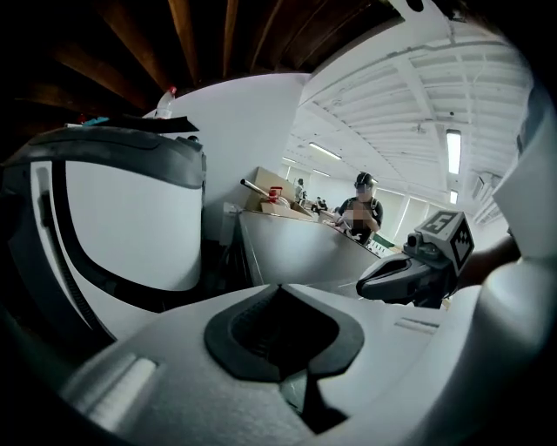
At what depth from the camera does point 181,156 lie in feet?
0.73

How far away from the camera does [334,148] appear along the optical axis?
12.516 ft

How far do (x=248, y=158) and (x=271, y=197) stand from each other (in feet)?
2.47

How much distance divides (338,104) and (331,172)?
3595mm

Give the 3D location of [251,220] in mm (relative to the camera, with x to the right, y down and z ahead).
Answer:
(-107, 3, 517)

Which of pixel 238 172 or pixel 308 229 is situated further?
pixel 238 172

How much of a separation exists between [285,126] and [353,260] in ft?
5.51

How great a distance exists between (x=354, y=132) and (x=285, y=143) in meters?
2.18

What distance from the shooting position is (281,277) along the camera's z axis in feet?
0.83

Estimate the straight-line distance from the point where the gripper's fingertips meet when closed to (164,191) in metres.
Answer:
0.26

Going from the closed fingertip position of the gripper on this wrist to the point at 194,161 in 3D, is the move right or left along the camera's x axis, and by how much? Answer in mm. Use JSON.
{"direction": "left", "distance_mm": 211}

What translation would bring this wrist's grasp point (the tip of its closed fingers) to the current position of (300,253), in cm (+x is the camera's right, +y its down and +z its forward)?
(5.6, 4.3, 26.6)

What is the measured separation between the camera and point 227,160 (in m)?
1.35

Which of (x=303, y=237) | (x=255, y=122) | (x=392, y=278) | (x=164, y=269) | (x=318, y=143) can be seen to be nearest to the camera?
(x=392, y=278)

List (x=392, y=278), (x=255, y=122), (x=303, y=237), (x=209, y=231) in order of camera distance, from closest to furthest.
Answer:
(x=392, y=278)
(x=303, y=237)
(x=255, y=122)
(x=209, y=231)

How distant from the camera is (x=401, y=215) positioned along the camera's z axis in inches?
152.95

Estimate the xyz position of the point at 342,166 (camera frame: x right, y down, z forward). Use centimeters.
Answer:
(265.3, -222.7, 496.3)

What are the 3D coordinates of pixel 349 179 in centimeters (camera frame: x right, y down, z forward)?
(286.0, -166.9, 483.9)

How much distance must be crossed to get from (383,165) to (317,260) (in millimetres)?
4846

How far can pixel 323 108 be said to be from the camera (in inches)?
81.19

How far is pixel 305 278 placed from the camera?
26.9 cm

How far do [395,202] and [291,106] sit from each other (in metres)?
5.28

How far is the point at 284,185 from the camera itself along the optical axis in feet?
5.38

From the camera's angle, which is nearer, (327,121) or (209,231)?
(209,231)

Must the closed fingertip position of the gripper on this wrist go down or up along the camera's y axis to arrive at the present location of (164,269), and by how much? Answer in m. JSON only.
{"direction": "down", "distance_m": 0.059}

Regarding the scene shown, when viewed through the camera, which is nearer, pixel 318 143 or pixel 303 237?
pixel 303 237

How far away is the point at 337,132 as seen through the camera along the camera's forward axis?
2762 mm
